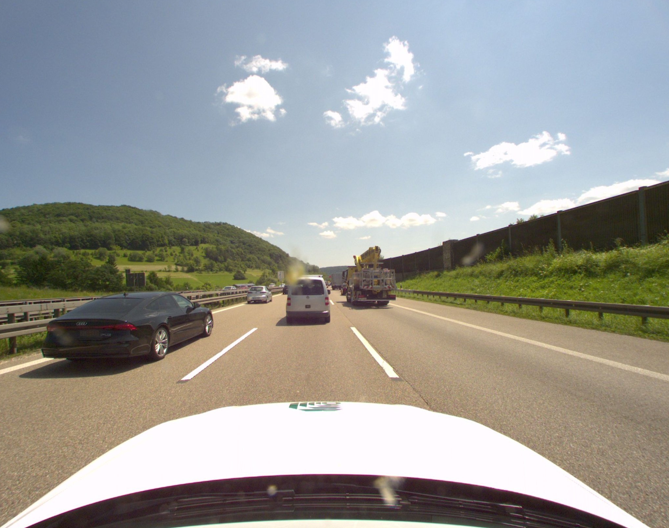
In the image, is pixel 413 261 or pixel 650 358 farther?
pixel 413 261

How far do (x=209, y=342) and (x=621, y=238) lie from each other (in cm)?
2090

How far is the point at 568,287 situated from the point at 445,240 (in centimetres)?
2180

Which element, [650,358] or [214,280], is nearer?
[650,358]

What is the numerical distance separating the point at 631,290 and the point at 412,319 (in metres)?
8.59

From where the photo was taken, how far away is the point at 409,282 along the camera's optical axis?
45.1 meters

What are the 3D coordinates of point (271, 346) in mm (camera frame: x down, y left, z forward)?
(1993, 1554, 7529)

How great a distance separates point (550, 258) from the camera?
65.5 ft

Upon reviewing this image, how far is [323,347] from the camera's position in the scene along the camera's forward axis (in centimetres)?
735

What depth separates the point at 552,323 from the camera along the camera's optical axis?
11365 mm

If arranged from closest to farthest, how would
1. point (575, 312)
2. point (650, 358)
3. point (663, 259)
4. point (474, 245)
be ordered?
point (650, 358)
point (575, 312)
point (663, 259)
point (474, 245)

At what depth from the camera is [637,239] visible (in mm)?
17030

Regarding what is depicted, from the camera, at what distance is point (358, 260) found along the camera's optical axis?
82.6ft

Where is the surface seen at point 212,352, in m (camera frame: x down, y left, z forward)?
(1.99, 2.80, 6.91)

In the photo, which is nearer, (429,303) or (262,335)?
(262,335)

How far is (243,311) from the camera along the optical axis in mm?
17638

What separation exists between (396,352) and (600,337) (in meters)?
5.71

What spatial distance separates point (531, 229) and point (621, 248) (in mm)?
9168

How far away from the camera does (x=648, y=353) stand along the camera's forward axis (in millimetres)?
6713

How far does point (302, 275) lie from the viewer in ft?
41.7

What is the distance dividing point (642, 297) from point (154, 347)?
53.1 ft

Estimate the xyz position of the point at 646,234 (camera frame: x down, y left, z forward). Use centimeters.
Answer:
(-135, -1494, 1666)

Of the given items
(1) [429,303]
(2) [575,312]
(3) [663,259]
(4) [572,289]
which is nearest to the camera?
(2) [575,312]
